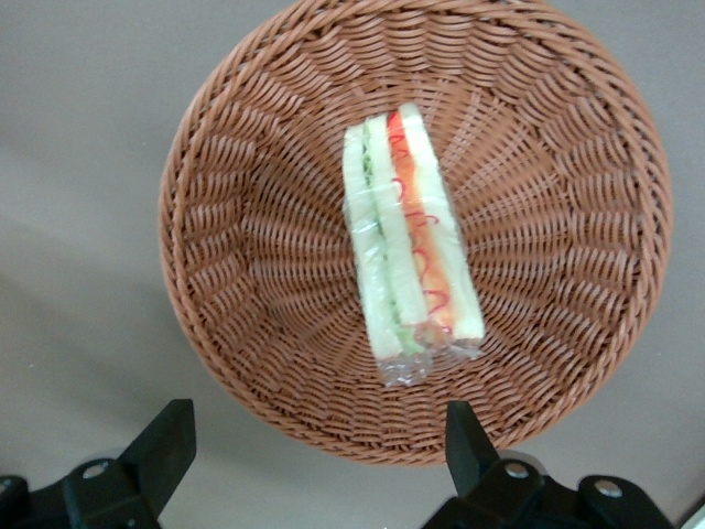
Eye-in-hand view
Figure out the three-component gripper-frame offset to the basket seen at (x=255, y=219). (Unit: centimeters) No need to be exact.
left 6 / up 6 / forward 14

